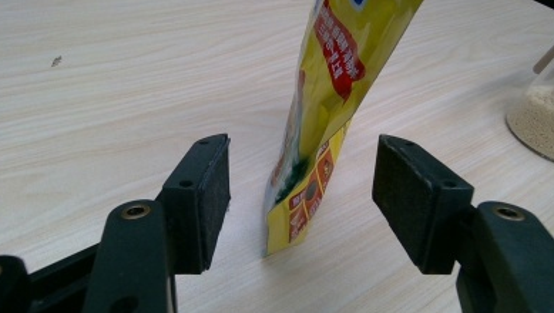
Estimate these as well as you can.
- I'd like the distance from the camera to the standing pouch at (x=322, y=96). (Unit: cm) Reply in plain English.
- The depth of the standing pouch at (x=322, y=96) is 9.6 cm.
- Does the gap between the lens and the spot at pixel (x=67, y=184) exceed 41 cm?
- No.
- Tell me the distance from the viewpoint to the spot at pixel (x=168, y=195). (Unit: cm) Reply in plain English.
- The depth of the spot at pixel (x=168, y=195) is 7.6 cm.
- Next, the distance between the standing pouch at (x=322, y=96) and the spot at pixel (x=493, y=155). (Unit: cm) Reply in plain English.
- The 3D distance between the standing pouch at (x=322, y=96) and the spot at pixel (x=493, y=155) comes to 22.4 cm.
